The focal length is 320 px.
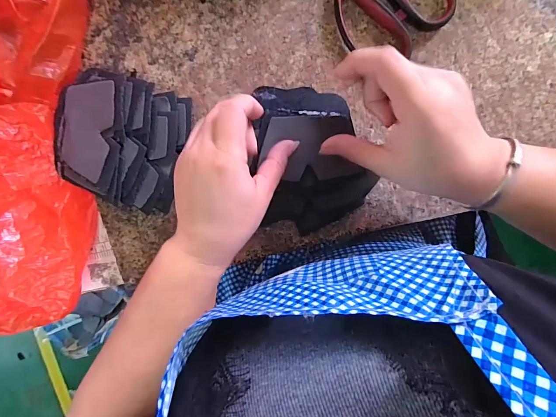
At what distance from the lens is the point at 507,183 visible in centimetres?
21.7

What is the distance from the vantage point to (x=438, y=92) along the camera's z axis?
0.651 ft

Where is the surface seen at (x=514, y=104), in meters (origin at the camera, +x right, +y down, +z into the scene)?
(0.223, -0.097, 0.294)

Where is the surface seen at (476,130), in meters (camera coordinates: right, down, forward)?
(0.138, -0.054, 0.217)

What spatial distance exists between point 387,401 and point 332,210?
7.23 inches

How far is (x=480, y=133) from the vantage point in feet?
0.724

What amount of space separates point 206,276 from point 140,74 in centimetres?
21.3

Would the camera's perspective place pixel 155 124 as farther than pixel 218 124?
Yes

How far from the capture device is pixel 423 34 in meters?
0.292

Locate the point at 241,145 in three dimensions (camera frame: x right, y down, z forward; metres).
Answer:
(-0.026, -0.046, 0.228)

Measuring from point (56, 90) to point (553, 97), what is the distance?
1.521 ft

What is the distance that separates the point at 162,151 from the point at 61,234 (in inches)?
5.18

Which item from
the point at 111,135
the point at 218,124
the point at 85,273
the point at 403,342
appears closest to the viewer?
the point at 403,342

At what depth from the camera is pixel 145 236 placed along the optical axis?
0.342 m

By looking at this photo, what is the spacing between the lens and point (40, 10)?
0.911ft

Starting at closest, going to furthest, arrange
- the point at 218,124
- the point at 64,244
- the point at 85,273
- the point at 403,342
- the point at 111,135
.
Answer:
the point at 403,342 < the point at 218,124 < the point at 111,135 < the point at 64,244 < the point at 85,273

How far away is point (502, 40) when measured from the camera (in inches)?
11.28

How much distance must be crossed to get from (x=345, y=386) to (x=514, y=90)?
30.4 cm

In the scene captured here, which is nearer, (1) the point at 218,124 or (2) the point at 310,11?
(1) the point at 218,124

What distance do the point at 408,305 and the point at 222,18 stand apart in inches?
11.61

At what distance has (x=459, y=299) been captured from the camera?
160 millimetres

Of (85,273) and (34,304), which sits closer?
(34,304)

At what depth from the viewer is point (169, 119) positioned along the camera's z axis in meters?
0.306
